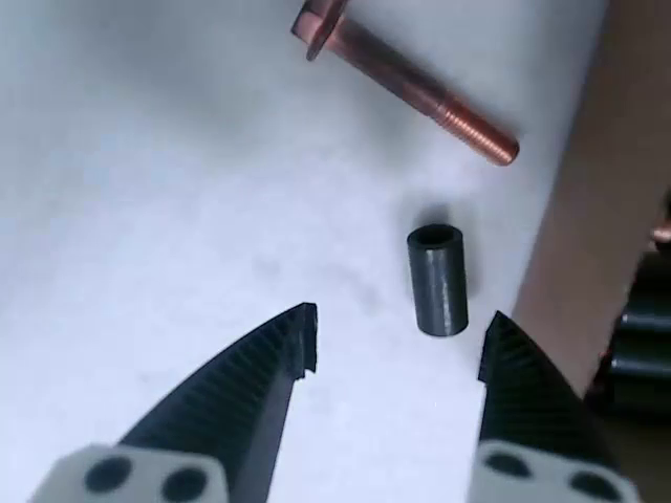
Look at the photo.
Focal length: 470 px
Tell me how far it is between the surface at column 211, row 112 and the surface at column 527, row 99. Answer in centimetres.
9.7

How far is the surface at column 507, row 216 from me, looking through this camera? Answer in centimetres.
15.9

I want to know how far the surface at column 535, row 265 is from the surface at column 168, row 38. Answer in centimetres.
13.8

When you look at this picture and think about how far things are from the camera, which would you say is nearer, the surface at column 254, row 233 or the surface at column 168, row 38?
surface at column 168, row 38

Need to know the nearer one: the surface at column 535, row 265 or the surface at column 617, row 67.
surface at column 617, row 67

